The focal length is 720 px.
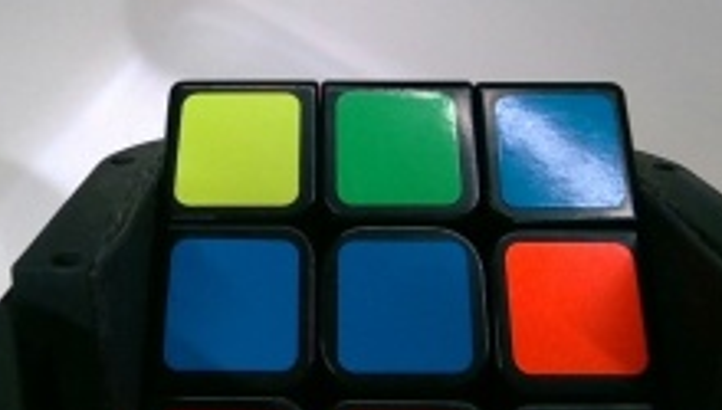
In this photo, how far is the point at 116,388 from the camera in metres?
0.07

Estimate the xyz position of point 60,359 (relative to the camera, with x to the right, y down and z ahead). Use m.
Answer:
(-0.030, 0.015, 0.070)

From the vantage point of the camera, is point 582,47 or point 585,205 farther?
point 582,47

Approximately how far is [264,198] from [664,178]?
0.05 metres

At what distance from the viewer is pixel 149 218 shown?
0.08 m

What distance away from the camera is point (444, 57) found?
10.53 inches

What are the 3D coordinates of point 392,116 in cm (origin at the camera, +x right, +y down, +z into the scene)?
(0.4, -1.2, 9.2)

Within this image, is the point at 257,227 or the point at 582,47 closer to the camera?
the point at 257,227

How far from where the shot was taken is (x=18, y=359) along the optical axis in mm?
62

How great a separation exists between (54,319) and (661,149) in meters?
0.21

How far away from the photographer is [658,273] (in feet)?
0.28

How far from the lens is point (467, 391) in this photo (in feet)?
0.27

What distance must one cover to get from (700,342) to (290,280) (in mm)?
45

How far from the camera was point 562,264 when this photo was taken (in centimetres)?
8.6

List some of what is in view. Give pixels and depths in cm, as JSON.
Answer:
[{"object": "puzzle cube", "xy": [398, 326], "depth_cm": 8.3}]

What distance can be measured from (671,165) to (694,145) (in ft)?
0.48

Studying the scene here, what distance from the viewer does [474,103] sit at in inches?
3.70

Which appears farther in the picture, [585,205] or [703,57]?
[703,57]
